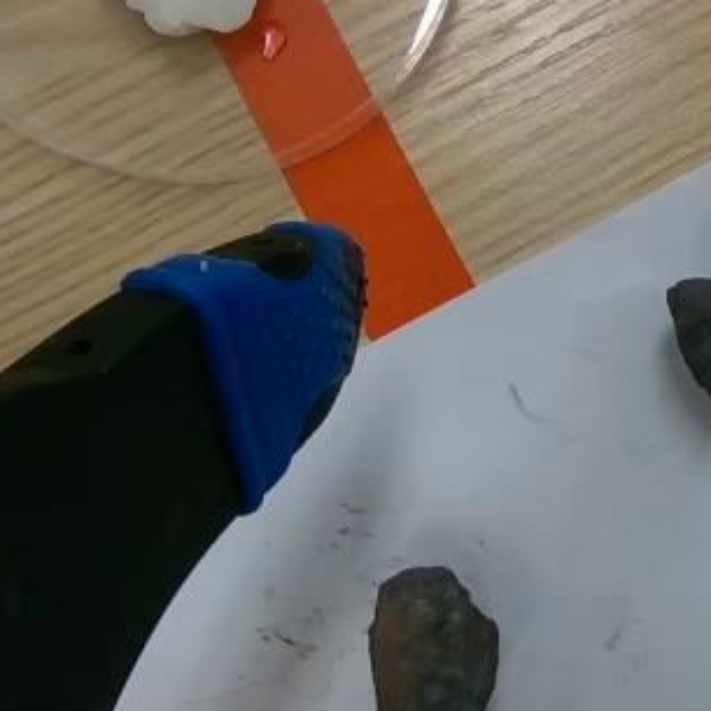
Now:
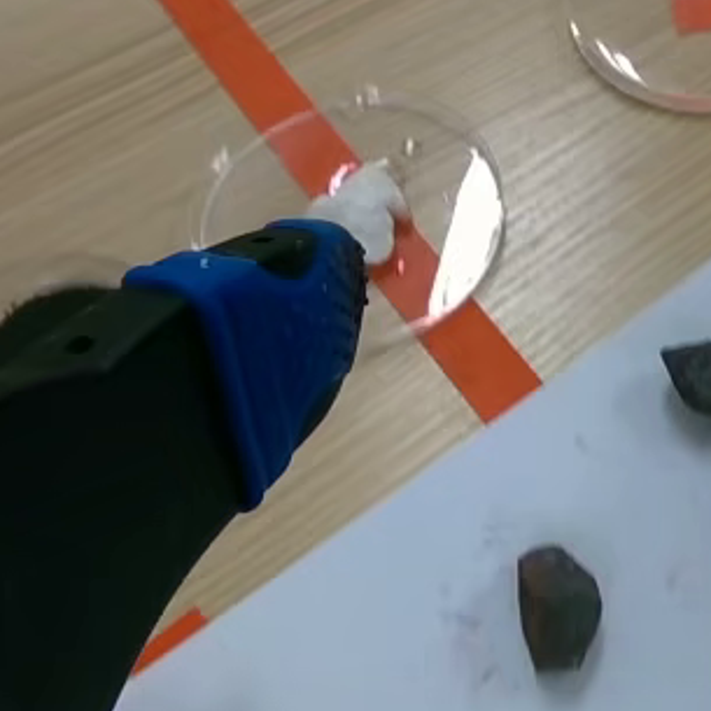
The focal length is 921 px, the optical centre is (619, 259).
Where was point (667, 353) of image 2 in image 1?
[679, 298]
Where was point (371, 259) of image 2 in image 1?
[219, 24]
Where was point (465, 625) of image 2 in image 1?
[292, 649]
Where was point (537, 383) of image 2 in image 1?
[464, 285]
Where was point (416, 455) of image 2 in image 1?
hidden
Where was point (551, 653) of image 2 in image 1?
out of view
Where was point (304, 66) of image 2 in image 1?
out of view
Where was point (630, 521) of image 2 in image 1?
[569, 536]
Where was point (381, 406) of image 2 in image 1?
hidden
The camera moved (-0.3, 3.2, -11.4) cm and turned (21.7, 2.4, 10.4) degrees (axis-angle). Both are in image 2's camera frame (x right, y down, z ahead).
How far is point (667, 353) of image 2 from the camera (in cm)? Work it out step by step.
In image 1: (679, 298)
Lens distortion: small
With the camera's turn undone = (679, 298) rotated by (-21.7, -2.4, -10.4) degrees = (684, 659)
Shift in y = 659 - 353 = 306 px
Pixels from centre = 659 - 259 = 400 px
Depth = (focal length * move down - pixels from centre * move ahead) / shift = (921 * 3.2 - 400 * (-11.4)) / 306 = (2947.2 - (-4560)) / 306 = 7507.2 / 306 = 24.5 cm
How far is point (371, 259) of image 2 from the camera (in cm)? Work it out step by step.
In image 1: (219, 24)
Lens distortion: small
With the camera's turn undone = (219, 24) rotated by (-21.7, -2.4, -10.4) degrees = (171, 456)
Shift in x = 171 - 371 = -200 px
Pixels from centre = 171 - 619 = -448 px
Depth = (focal length * move right - pixels from centre * move ahead) / shift = (921 * (-0.3) - (-448) * (-11.4)) / (-200) = (-276.3 - 5107.2) / (-200) = -5383.5 / (-200) = 26.9 cm
